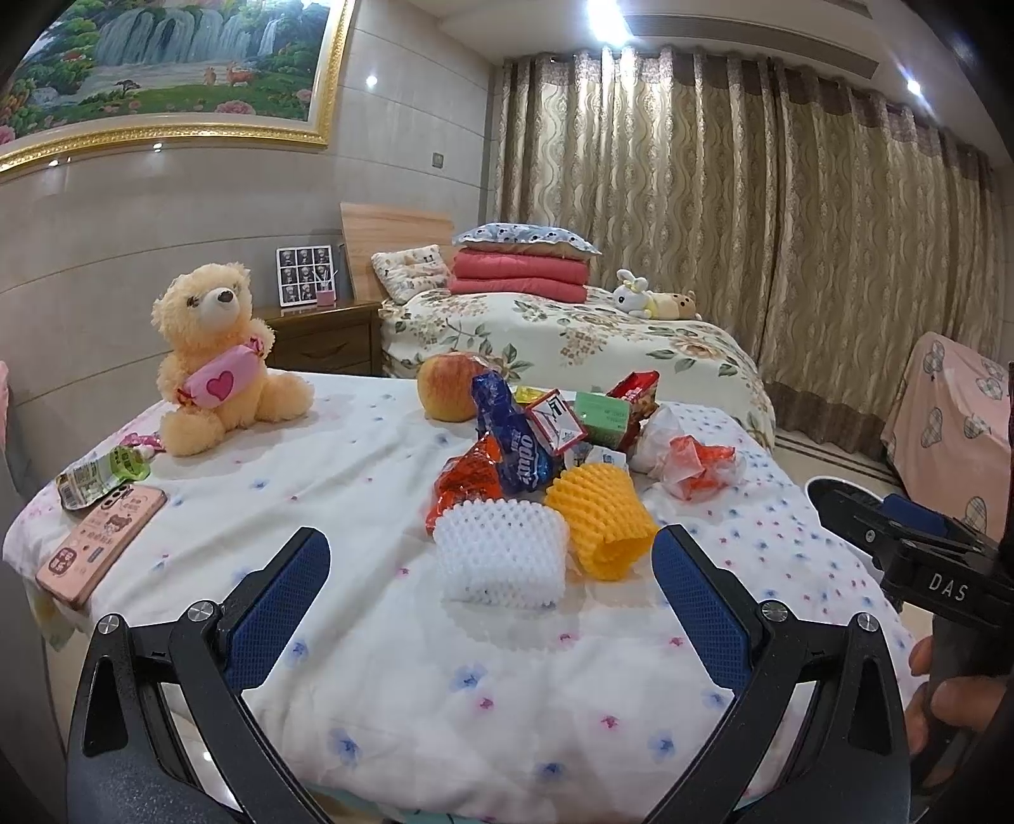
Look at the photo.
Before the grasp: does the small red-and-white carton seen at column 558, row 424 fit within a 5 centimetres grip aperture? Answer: Yes
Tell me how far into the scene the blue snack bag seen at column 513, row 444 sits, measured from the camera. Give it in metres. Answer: 0.307
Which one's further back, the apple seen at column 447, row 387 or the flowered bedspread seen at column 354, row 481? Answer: apple
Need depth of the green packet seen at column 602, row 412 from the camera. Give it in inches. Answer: 12.7
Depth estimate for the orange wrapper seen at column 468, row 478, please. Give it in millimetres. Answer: 282
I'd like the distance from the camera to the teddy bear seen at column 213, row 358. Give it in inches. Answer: 13.4
